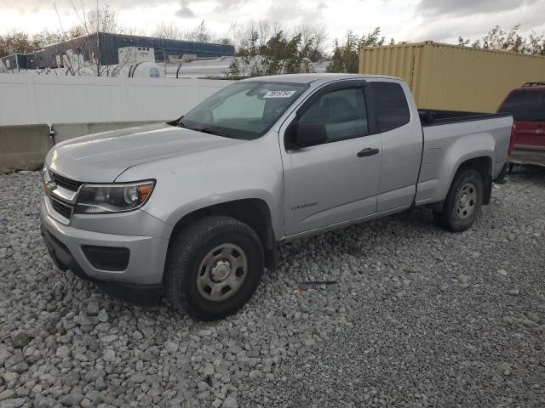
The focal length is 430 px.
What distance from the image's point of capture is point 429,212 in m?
5.93

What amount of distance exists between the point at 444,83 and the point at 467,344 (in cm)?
1003

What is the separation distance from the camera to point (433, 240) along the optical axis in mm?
5020

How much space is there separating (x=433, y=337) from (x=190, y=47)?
111 feet

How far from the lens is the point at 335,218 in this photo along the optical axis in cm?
386

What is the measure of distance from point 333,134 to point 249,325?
5.76ft

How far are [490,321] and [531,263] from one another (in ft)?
4.94

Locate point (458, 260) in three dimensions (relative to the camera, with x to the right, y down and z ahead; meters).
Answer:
(1.94, 0.59, 4.50)

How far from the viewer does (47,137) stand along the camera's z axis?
7.56 m

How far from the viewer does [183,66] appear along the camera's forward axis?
2262cm

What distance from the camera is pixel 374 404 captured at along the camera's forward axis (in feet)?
8.20

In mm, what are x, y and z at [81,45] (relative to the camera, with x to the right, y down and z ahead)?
(-6361, -5284, 14336)

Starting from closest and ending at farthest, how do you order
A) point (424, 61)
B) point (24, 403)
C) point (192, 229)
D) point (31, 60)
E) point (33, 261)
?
point (24, 403)
point (192, 229)
point (33, 261)
point (424, 61)
point (31, 60)

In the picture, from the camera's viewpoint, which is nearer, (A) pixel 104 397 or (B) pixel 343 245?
(A) pixel 104 397

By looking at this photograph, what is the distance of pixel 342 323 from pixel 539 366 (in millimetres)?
1312

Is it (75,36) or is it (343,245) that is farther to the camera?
(75,36)

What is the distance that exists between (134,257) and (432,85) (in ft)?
34.0

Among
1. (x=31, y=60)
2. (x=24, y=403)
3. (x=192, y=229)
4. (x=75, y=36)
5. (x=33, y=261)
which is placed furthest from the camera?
(x=31, y=60)

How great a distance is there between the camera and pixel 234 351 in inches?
117

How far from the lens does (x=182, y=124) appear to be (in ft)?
13.5

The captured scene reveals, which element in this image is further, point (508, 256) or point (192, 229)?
point (508, 256)

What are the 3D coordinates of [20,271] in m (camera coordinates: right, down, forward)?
(-2.28, 0.61, 3.89)

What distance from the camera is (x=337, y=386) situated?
2.64 meters
